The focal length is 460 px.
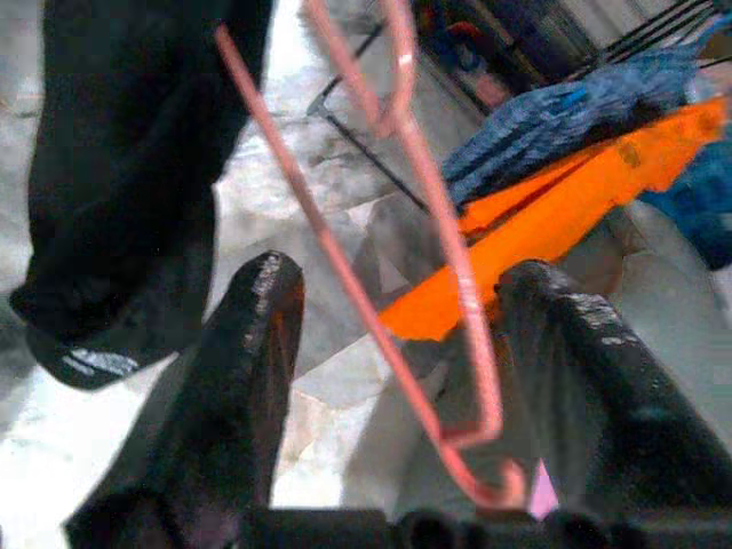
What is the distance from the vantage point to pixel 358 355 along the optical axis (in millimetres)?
968

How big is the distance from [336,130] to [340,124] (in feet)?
0.08

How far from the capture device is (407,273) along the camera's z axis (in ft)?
3.77

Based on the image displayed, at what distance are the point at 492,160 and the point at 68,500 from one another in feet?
2.44

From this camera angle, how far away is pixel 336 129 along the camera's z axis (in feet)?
3.99

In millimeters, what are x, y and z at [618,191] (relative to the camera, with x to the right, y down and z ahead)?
(363, -109, 665)

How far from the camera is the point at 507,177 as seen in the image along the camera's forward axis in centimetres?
66.9

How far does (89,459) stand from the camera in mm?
646

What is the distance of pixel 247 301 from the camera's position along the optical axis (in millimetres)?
76

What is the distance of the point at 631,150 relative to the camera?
1.901ft

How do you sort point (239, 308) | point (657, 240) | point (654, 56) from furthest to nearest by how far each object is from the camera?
point (657, 240) → point (654, 56) → point (239, 308)

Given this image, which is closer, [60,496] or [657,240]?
[60,496]

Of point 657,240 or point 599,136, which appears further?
point 657,240

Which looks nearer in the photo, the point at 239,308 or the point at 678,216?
the point at 239,308

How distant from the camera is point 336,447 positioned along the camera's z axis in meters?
0.86

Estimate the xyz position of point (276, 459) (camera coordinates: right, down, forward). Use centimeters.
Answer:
(-1.4, 3.1, 7.4)

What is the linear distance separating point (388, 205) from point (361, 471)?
25.42 inches

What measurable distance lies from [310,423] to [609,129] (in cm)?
67.1

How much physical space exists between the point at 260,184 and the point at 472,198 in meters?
0.47

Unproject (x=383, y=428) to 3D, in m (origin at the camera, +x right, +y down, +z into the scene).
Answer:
(0.037, 0.323, 0.933)

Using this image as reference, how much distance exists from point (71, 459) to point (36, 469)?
3.9 centimetres

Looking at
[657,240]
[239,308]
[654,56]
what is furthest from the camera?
[657,240]

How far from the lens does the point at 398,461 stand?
920mm
